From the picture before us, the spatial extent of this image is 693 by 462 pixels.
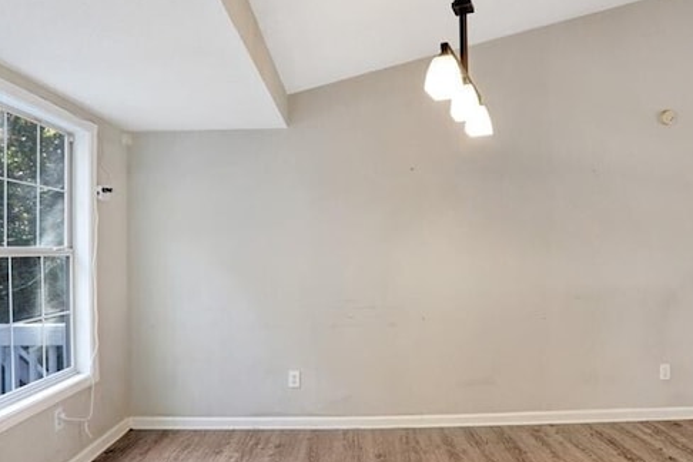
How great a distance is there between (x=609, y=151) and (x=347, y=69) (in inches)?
85.0

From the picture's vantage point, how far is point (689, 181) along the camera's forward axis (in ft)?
11.8

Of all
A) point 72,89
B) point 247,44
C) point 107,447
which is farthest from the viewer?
point 107,447

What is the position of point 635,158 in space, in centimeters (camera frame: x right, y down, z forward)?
(230, -57, 360)

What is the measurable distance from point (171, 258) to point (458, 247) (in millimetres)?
2224

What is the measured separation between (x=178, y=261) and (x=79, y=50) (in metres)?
1.77

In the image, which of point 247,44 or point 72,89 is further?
point 72,89

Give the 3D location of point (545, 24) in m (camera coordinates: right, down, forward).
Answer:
(1.56, -1.61, 3.61)

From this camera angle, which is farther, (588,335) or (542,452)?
(588,335)

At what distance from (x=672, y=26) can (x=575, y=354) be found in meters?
2.72

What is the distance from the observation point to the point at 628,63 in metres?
3.63

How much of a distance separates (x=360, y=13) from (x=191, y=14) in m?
1.19

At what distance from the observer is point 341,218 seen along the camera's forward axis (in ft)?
11.7

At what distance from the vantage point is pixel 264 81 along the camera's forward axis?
105 inches

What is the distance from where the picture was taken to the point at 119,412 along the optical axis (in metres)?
3.42

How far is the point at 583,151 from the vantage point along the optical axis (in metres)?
3.60

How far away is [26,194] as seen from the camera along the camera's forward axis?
269 centimetres

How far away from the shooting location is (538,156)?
11.8 feet

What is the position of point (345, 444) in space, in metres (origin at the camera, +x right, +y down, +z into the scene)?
(0.00, 1.51, 3.19)

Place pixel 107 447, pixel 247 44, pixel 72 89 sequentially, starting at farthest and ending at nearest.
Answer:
pixel 107 447 > pixel 72 89 > pixel 247 44

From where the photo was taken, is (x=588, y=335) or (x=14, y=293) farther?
(x=588, y=335)

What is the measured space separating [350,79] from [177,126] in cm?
135

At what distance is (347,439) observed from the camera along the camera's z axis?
3266mm
